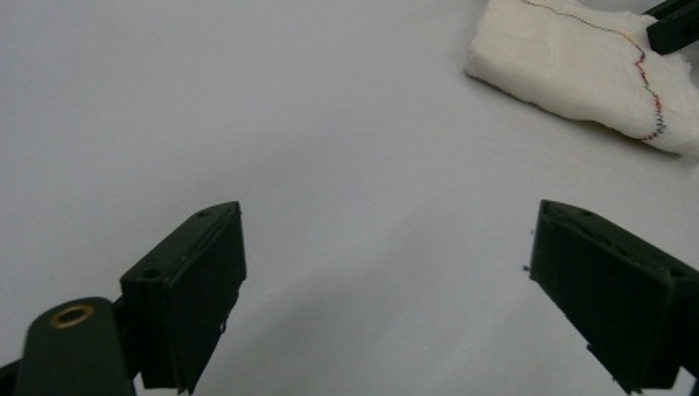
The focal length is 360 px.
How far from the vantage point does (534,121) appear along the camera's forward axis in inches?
8.25

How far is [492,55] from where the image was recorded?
21.6 centimetres

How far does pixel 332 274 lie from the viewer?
0.142 m

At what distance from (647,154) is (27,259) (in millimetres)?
302

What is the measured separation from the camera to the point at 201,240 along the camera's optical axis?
7.6 cm

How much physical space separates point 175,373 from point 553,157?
19.8 centimetres

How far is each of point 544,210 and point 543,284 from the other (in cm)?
1.9

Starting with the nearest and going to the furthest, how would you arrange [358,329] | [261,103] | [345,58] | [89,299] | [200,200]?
[89,299] < [358,329] < [200,200] < [261,103] < [345,58]

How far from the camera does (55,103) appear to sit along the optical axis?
18.3 cm

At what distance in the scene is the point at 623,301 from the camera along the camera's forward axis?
6.8cm

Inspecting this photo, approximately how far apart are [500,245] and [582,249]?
0.082 metres

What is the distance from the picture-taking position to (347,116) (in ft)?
0.647

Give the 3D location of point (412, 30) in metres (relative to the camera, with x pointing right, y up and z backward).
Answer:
(0.046, 0.122, -0.258)

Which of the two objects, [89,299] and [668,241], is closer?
[89,299]

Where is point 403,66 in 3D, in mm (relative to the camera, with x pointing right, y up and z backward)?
(34, 85, -230)

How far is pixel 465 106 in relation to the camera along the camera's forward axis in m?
0.212

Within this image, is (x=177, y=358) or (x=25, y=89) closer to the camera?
(x=177, y=358)
